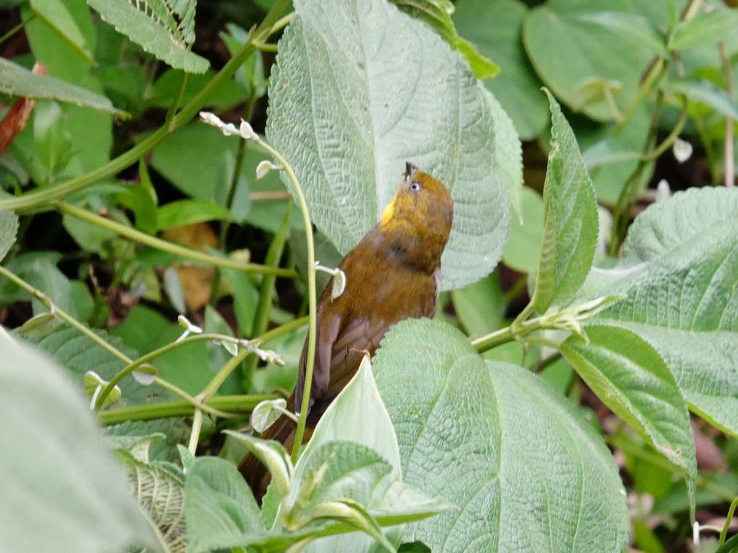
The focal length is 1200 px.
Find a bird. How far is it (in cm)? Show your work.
Position in the image: (368, 301)
Endpoints: (253, 490), (442, 185)
Span in pixels = √((442 - 253)² + (490 - 185)²) = 359 px
Actual span ≈ 18.1 cm
Depth = focal length · actual span / span in pixels = 1200 · 18.1 / 359 = 60.5 cm
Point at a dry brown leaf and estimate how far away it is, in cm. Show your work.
Position in the image: (189, 272)
Endpoints: (191, 224), (197, 309)
Span in pixels = √((197 - 191)² + (309 - 224)²) = 85 px
Actual span ≈ 5.6 cm
Depth = focal length · actual span / span in pixels = 1200 · 5.6 / 85 = 79.1 cm
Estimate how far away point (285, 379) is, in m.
0.57
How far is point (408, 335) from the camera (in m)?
0.42
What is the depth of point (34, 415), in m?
0.30
